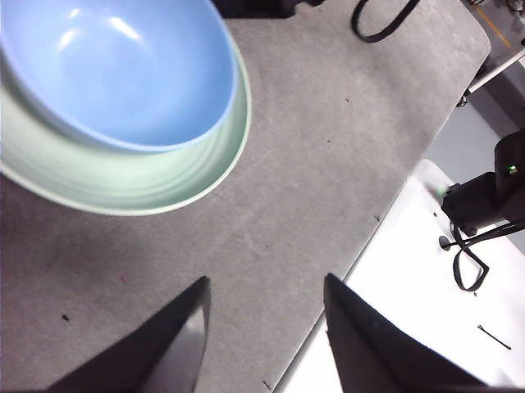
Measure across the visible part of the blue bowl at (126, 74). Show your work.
True size ≈ 14.6 cm
Opposite edges: (14, 75), (236, 75)
Size in pixels = 236 - 14 = 222 px
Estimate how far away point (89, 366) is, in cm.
7.3
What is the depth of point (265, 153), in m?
0.385
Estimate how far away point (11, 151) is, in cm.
22.9
